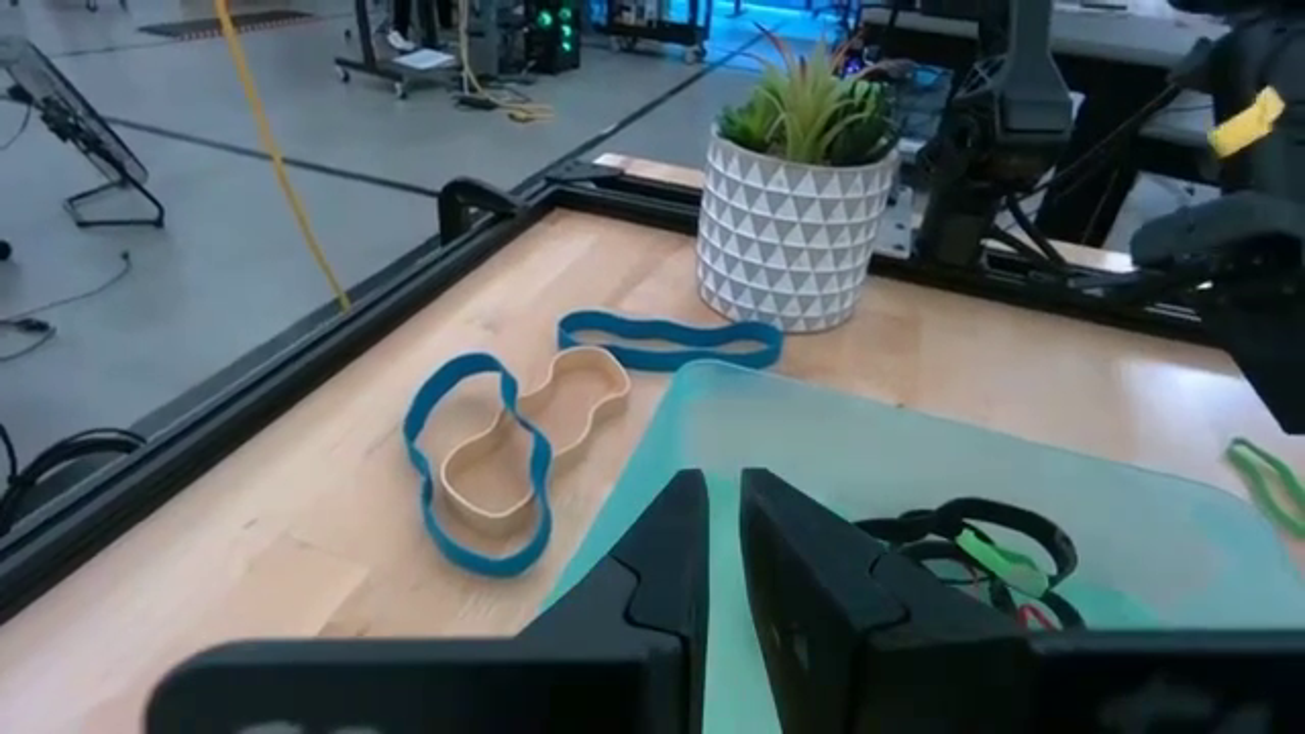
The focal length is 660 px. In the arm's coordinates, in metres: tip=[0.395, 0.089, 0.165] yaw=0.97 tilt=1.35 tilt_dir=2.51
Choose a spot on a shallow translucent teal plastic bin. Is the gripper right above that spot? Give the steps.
Shallow translucent teal plastic bin: pixel (1185, 563)
Where the gripper would land: below the picture
Gap right in the picture ≈ 0.239 m
Gap up in the picture ≈ 0.118 m
Picture right, in the arm's axes = (cos(yaw), sin(yaw)) = (cos(0.97), sin(0.97)) = (0.565, 0.825)
Picture up, in the arm's axes = (-sin(yaw), cos(yaw)) = (-0.825, 0.565)
Move = gap right * picture right + gap up * picture up = 0.239 * (0.565, 0.825) + 0.118 * (-0.825, 0.565) = (0.038, 0.264) m
Target = tip + move = (0.395, 0.089) + (0.038, 0.264) = (0.433, 0.353) m
Length of the move = sqrt(0.038^2 + 0.264^2) = 0.267 m
Lined up (within 0.02 m)? 0.267 >= 0.02, so no
